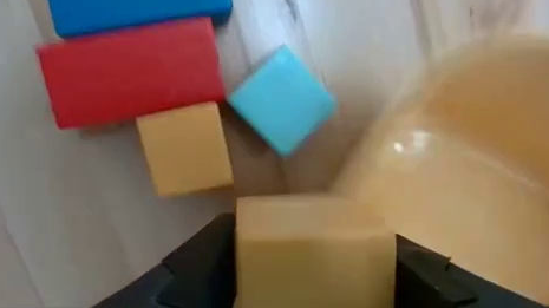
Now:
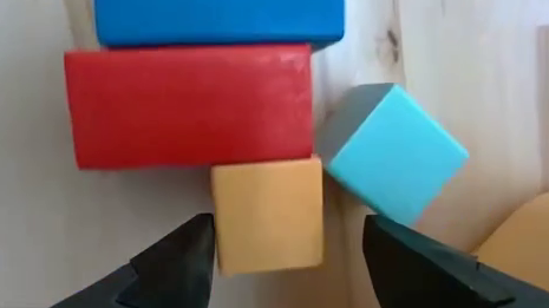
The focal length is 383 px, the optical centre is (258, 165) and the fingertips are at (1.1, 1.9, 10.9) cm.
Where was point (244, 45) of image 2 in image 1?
[160, 23]
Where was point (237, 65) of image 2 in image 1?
[157, 39]
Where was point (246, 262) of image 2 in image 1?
[172, 186]
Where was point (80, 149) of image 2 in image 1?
[57, 115]
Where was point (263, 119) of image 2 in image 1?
[180, 77]
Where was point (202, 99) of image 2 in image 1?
[135, 68]
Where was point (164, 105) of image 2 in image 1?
[109, 74]
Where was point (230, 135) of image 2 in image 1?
[160, 91]
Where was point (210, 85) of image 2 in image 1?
[140, 57]
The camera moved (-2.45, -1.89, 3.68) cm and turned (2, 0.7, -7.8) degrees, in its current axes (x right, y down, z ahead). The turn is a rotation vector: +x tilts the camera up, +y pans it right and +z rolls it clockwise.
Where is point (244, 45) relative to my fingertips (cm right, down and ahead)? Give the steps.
In image 1: (160, 23)
Lens distortion: small
Corrected for the turn = (160, 23) rotated by (-2, -0.7, 7.8) degrees = (175, 25)
Parallax in x = 175 - 244 = -69 px
Pixels from centre = 175 - 258 = -83 px
Depth = (focal length * move right - pixels from centre * move ahead) / parallax = (383 * (-2.45) - (-83) * 3.68) / (-69) = (-938.35 - (-305.44)) / (-69) = -632.91 / (-69) = 9.2 cm
Right of the camera = (x - centre x) * depth / focal length = (244 - 258) * 9.2 / 383 = -0.3 cm
Down from the camera = (y - centre y) * depth / focal length = (45 - 165) * 9.2 / 383 = -2.9 cm
Offset = (right, down, depth) - fingertips = (-0.3, -2.9, 9.2) - (1.1, 1.9, 10.9) = (-1.4, -4.8, -1.7) cm
Is that point where the fingertips would close? no
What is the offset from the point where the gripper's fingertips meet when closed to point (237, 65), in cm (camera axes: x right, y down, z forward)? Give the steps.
In image 1: (157, 39)
Lens distortion: small
Corrected for the turn = (157, 39) rotated by (-2, -0.7, 7.8) degrees = (170, 41)
Parallax in x = 170 - 237 = -67 px
Pixels from centre = 170 - 258 = -88 px
Depth = (focal length * move right - pixels from centre * move ahead) / parallax = (383 * (-2.45) - (-88) * 3.68) / (-67) = (-938.35 - (-323.84)) / (-67) = -614.51 / (-67) = 9.2 cm
Right of the camera = (x - centre x) * depth / focal length = (237 - 258) * 9.2 / 383 = -0.5 cm
Down from the camera = (y - centre y) * depth / focal length = (65 - 165) * 9.2 / 383 = -2.4 cm
Offset = (right, down, depth) - fingertips = (-0.5, -2.4, 9.2) - (1.1, 1.9, 10.9) = (-1.6, -4.3, -1.7) cm
Is that point where the fingertips would close? no
